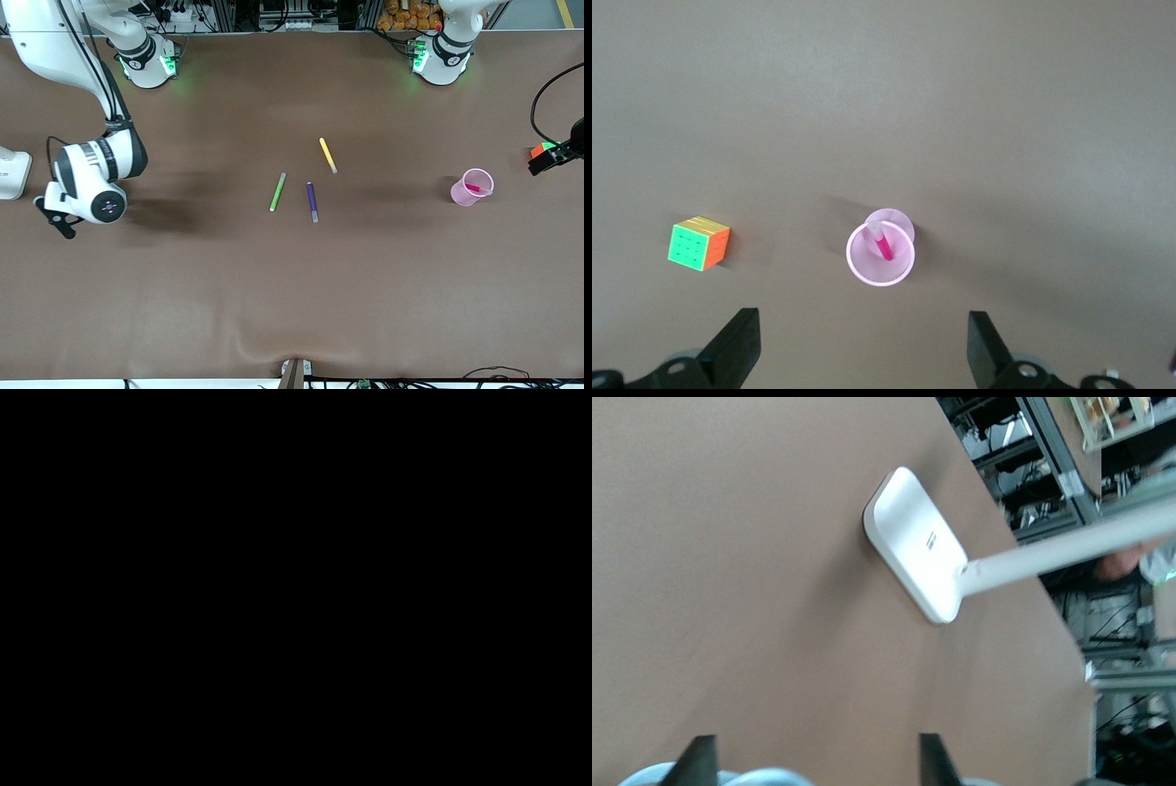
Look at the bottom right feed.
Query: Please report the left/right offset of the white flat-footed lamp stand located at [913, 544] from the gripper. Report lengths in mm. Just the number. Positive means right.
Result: 87
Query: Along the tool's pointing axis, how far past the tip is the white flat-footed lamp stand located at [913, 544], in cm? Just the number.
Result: 29.9
